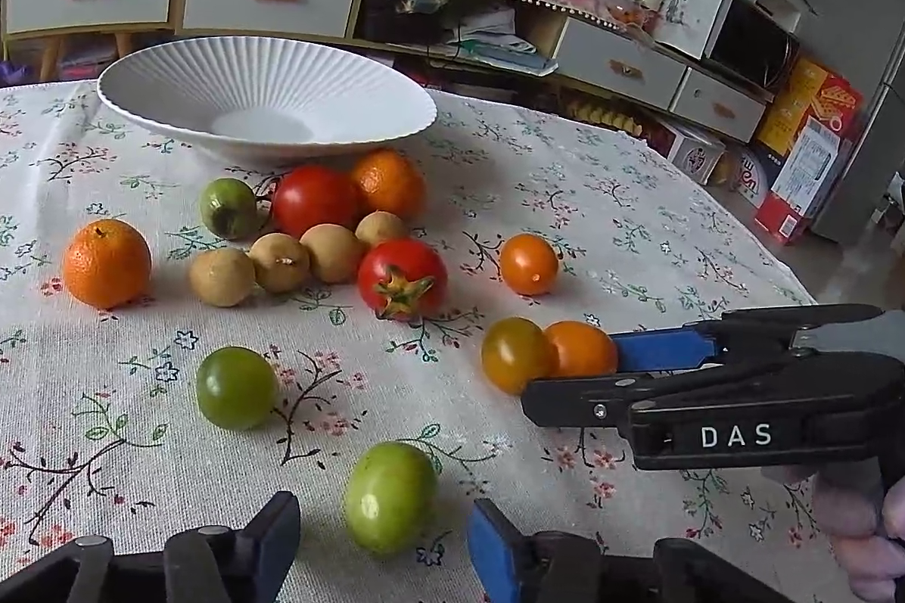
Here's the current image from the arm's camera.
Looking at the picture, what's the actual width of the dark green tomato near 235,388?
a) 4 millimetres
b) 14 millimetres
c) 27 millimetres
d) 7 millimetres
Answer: c
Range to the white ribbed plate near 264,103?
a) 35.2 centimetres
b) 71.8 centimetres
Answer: a
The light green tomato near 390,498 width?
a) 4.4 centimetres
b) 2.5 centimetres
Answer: b
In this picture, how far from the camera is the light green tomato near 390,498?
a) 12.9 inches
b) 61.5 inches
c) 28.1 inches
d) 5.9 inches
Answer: d
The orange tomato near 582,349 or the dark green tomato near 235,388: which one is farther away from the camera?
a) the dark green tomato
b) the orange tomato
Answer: b
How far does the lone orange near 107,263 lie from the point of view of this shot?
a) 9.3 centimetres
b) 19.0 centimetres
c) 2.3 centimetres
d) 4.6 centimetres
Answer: b
